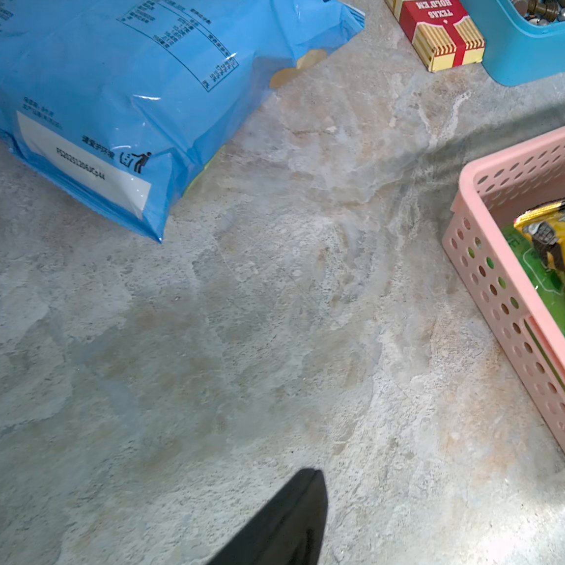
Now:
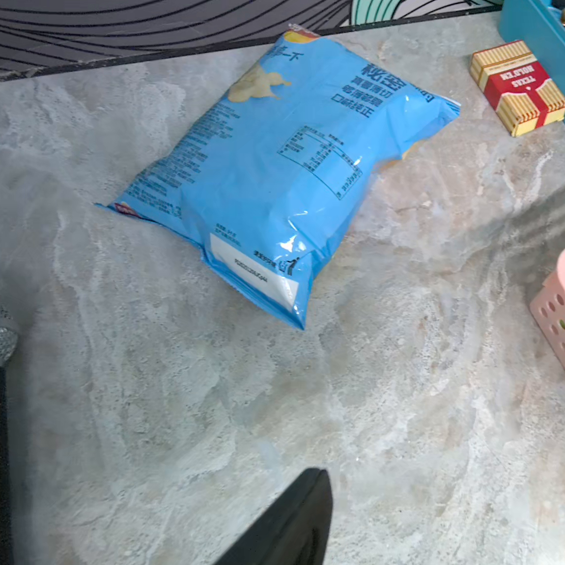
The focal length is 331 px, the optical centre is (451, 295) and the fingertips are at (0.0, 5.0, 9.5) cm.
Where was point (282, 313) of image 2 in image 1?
[130, 222]
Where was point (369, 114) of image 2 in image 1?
out of view
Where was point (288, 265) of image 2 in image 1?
[135, 160]
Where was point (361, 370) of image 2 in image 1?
[246, 302]
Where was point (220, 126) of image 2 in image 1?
out of view
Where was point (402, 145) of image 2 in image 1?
[295, 48]
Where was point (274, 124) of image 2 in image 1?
out of view
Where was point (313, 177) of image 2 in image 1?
[168, 55]
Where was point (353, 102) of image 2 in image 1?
out of view
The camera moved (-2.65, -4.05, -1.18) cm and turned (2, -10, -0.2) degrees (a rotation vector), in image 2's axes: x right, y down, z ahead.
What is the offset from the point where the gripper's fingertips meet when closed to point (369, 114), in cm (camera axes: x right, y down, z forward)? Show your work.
In image 1: out of view, so can't triangulate
Estimated depth ≈ 23.1 cm
Right of the camera ≈ -5.7 cm
Down from the camera ≈ -11.8 cm
Offset = (right, down, depth) - fingertips = (-5.7, -11.8, 23.1) - (0.0, 5.0, 9.5) = (-5.7, -16.8, 13.6) cm
Between the fingers? no
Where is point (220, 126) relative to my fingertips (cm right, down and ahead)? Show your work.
In image 1: out of view, so can't triangulate
Estimated depth ≈ 22.7 cm
Right of the camera ≈ -15.8 cm
Down from the camera ≈ -10.9 cm
Offset = (right, down, depth) - fingertips = (-15.8, -10.9, 22.7) - (0.0, 5.0, 9.5) = (-15.8, -15.9, 13.2) cm
Between the fingers? no
